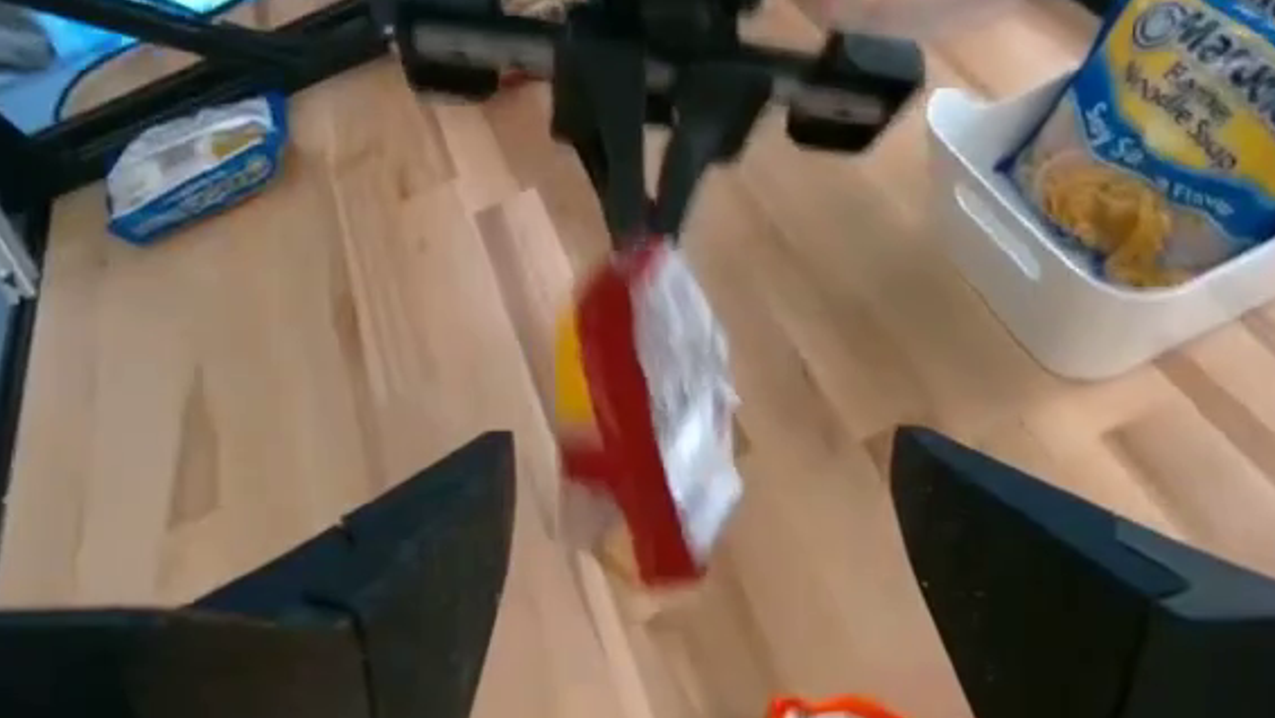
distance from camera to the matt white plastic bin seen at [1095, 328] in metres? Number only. 0.291
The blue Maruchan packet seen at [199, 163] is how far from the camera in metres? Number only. 0.513
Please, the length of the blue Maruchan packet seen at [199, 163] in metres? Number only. 0.132
